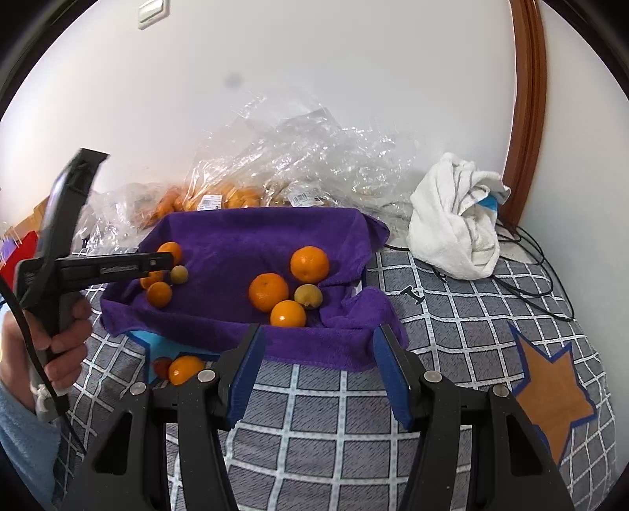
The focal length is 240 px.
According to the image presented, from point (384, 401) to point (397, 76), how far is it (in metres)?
0.501

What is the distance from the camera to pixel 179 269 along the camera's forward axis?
271 mm

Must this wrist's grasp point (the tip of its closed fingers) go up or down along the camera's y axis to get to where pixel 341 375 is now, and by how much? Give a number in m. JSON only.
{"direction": "down", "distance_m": 0.058}

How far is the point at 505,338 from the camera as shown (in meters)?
0.198

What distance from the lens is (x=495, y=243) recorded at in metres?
0.267

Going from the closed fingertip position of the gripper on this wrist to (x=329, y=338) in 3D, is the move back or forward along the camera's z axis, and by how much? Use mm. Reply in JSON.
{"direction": "forward", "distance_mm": 61}

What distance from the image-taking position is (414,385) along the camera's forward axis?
7.1 centimetres

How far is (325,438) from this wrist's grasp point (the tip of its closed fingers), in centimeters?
9.8

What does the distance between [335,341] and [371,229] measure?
7.59 inches

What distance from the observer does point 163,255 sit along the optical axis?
8.37 inches

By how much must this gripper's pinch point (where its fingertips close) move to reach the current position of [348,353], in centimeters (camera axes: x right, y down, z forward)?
(2.3, 3.5, 6.3)

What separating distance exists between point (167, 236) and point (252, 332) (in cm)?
34.0

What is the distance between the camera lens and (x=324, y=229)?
339 mm

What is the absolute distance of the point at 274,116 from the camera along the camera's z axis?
39.2cm

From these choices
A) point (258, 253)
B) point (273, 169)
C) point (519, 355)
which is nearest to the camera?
point (519, 355)

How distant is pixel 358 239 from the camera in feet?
0.949

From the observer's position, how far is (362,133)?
13.34 inches

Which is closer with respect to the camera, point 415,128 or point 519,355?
point 519,355

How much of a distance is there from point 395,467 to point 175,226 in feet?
1.433

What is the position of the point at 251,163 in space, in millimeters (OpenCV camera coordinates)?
(-129, -199, 419)

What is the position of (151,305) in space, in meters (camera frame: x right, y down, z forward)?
(-0.203, 0.046, 0.239)

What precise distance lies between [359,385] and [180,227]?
14.10 inches

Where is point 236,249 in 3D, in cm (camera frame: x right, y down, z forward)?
(-11.7, -2.6, 32.8)

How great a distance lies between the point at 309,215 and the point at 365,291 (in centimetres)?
16.2

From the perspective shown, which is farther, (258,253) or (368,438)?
(258,253)

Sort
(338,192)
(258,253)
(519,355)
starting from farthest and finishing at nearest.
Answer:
(338,192), (258,253), (519,355)
